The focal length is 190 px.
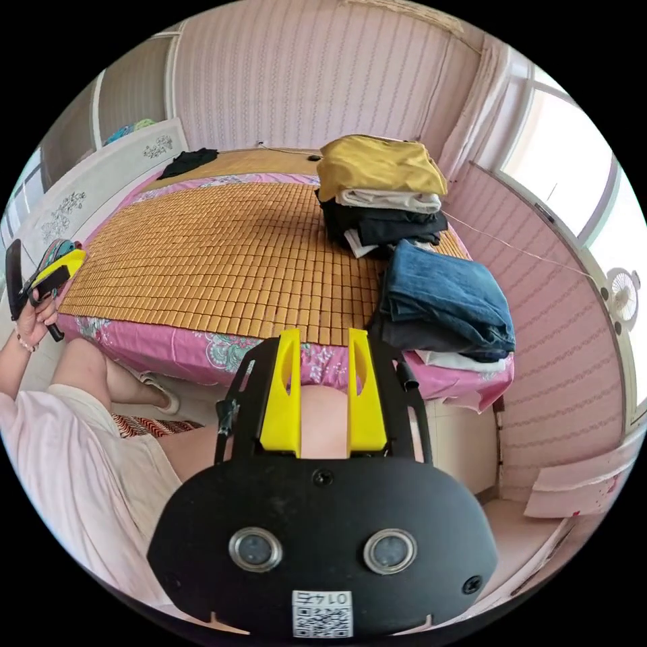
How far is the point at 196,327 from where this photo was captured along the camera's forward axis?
347 mm

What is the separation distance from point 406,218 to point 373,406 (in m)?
0.514

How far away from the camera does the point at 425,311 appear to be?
0.305 metres

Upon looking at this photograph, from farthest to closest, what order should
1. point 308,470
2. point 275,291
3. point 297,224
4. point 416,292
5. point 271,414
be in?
point 297,224 → point 275,291 → point 416,292 → point 271,414 → point 308,470

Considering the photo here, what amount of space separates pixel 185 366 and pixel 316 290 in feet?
1.153

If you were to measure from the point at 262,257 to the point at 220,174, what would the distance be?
944mm

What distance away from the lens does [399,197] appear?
1.173ft

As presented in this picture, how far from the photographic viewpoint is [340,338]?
0.374 meters

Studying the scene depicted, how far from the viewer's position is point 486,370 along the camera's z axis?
0.356 meters

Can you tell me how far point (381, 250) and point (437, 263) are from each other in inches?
6.55

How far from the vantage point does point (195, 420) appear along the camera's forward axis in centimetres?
67.3

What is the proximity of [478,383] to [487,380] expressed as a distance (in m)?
0.031

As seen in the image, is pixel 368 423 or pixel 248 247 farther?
pixel 248 247

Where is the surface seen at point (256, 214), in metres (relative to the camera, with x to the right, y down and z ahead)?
(-0.243, -0.406, 0.575)

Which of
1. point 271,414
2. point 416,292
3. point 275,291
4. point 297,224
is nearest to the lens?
point 271,414

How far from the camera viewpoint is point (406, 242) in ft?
1.338

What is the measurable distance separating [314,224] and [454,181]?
1613 millimetres

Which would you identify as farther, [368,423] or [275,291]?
[275,291]

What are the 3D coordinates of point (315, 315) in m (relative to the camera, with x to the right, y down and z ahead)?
(-0.019, -0.028, 0.395)

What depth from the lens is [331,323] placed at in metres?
0.391

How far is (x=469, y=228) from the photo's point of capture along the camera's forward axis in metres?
1.110

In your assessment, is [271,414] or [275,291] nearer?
[271,414]

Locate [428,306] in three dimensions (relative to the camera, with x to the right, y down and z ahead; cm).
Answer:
(18.2, -3.9, 30.1)
